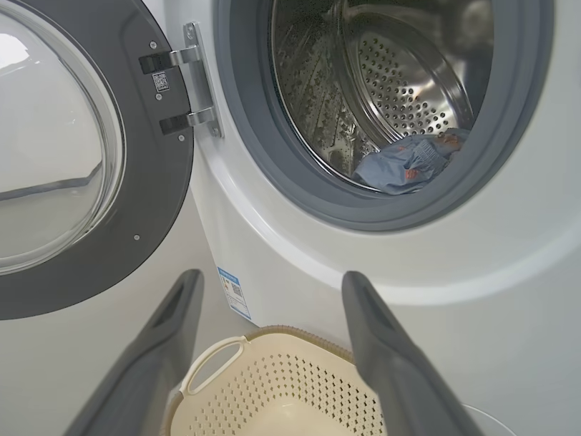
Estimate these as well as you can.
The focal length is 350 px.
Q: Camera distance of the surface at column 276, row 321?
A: 600 mm
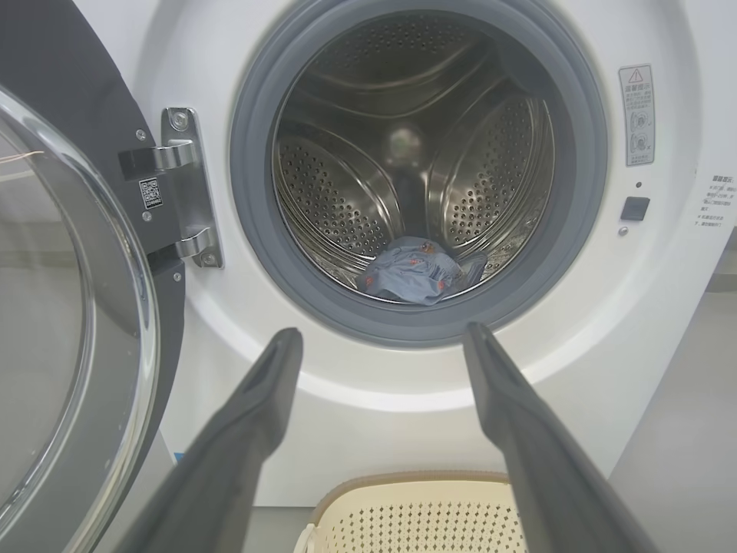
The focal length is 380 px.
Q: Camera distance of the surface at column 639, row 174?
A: 320 mm
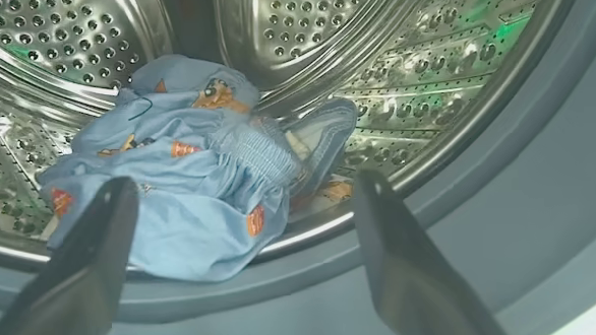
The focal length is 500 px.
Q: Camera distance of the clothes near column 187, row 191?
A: 225 mm
